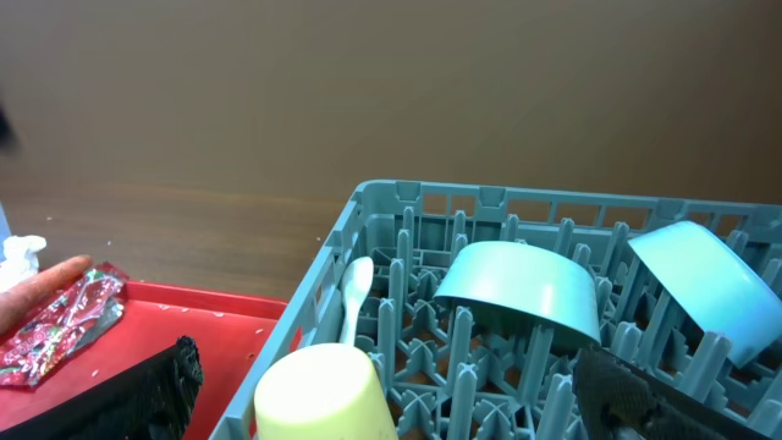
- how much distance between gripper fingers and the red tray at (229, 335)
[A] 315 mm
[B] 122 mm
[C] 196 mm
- A
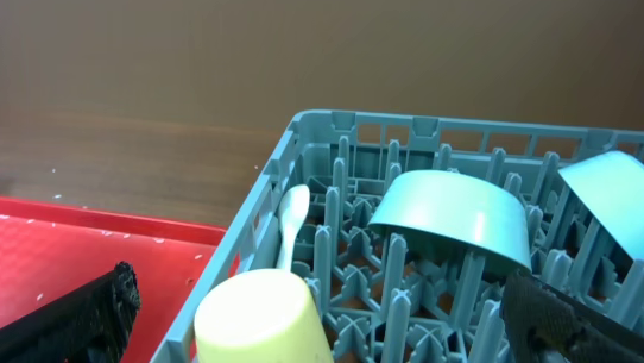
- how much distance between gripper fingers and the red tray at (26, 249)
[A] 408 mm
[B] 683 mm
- A
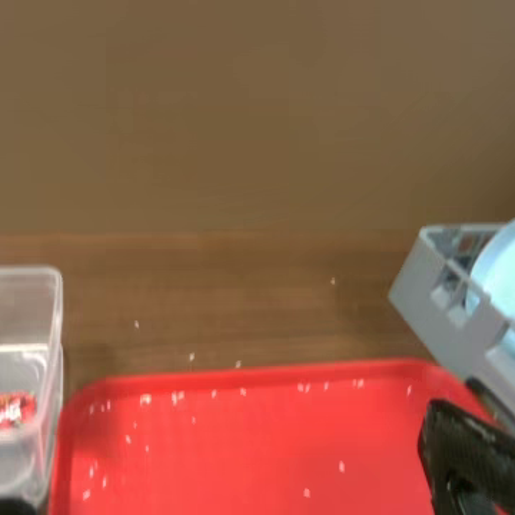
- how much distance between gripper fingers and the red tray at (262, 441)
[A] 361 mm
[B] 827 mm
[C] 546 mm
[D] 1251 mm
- A
